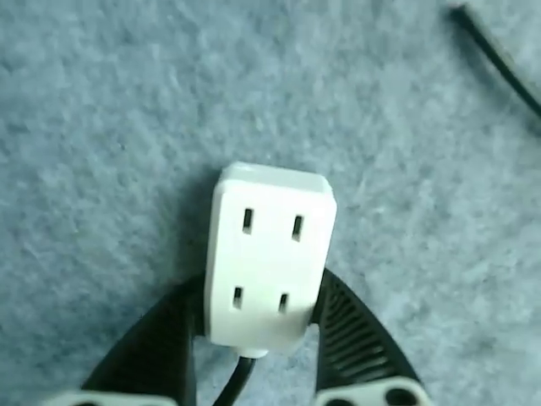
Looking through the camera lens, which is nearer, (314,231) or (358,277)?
(314,231)

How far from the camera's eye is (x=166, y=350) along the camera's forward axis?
87 mm

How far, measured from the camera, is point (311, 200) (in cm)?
8.9

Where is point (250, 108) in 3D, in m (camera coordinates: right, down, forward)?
(-0.007, -0.023, 0.093)

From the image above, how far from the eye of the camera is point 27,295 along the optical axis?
110mm

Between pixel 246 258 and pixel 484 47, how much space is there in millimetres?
76

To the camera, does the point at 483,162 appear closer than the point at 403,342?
Yes

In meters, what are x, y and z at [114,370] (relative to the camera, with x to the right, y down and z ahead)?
(-0.035, 0.035, 0.080)

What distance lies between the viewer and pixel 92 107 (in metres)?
0.091

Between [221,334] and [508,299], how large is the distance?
8.9 centimetres

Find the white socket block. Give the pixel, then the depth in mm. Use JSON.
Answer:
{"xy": [269, 255], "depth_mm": 93}

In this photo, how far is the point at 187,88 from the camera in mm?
91

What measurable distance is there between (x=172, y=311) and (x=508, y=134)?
0.098 metres

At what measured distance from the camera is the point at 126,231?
104 millimetres

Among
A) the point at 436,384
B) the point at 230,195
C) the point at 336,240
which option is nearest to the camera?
the point at 230,195

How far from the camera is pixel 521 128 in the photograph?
0.099m

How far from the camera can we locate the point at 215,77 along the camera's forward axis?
0.090 metres

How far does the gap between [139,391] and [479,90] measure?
0.104 meters
